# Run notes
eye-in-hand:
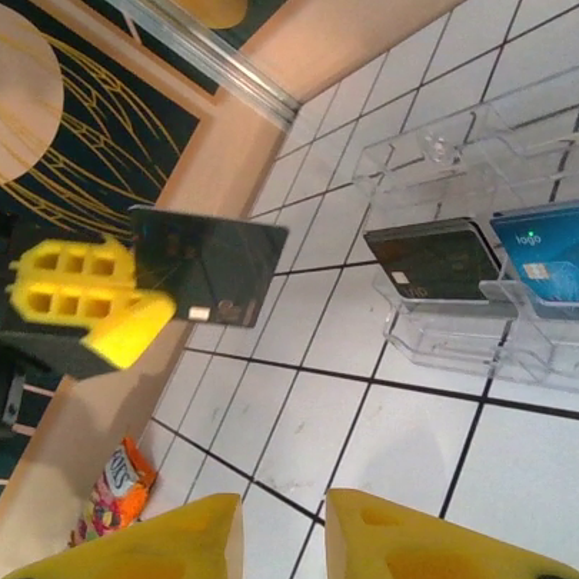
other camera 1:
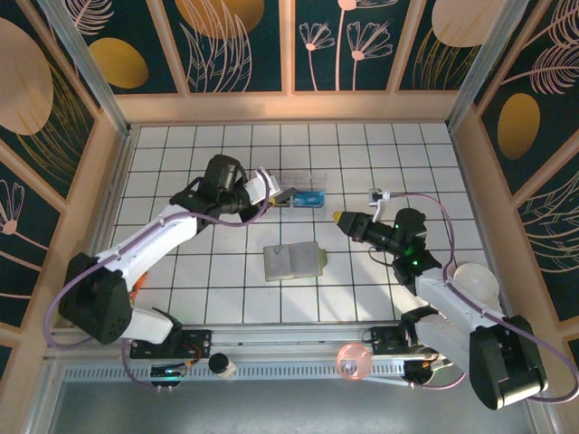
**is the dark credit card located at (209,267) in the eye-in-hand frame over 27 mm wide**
Yes.

